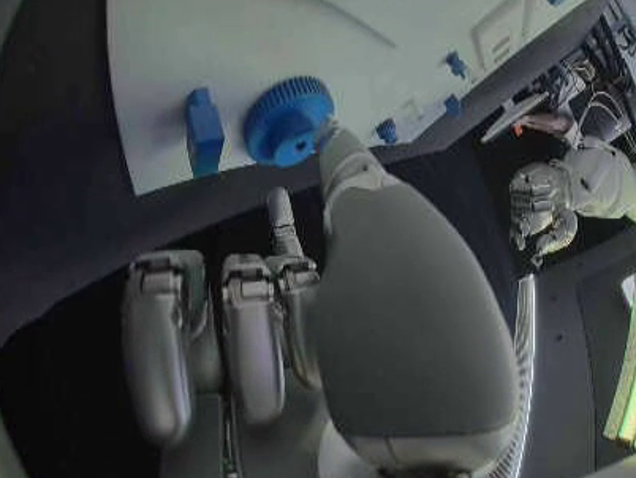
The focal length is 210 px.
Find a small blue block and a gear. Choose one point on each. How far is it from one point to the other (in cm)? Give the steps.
Small blue block: pixel (204, 128), depth ≈ 7.3 cm
Gear: pixel (290, 121), depth ≈ 11.3 cm
Gap in the image plane ≈ 3.2 cm
Depth gap = 11.3 − 7.3 = 4.0 cm
Total distance = √(gap in the image plane² + depth gap²) = √(3.2² + 4.0²) = 5.1 cm
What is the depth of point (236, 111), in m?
0.102
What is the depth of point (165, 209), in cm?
13.5
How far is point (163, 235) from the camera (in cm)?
16.1
